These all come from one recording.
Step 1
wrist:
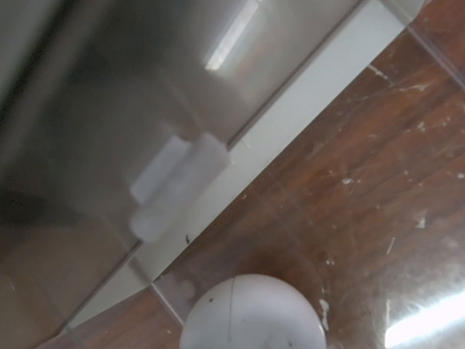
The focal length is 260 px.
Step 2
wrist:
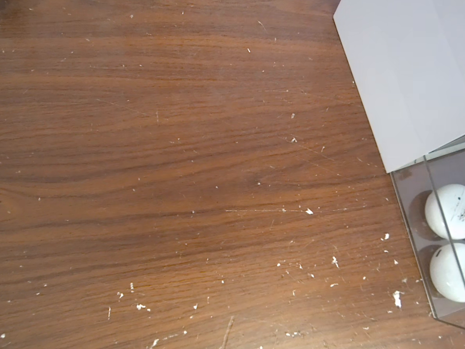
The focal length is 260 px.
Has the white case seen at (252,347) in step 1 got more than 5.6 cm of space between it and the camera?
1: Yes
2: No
1
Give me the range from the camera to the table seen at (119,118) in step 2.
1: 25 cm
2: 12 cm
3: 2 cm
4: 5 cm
1
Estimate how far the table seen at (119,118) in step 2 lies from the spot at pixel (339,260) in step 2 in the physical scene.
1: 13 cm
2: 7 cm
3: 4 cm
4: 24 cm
4
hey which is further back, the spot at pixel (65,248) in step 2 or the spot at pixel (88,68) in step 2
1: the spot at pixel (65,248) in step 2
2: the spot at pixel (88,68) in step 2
2
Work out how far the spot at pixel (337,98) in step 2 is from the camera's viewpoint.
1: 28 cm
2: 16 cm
1
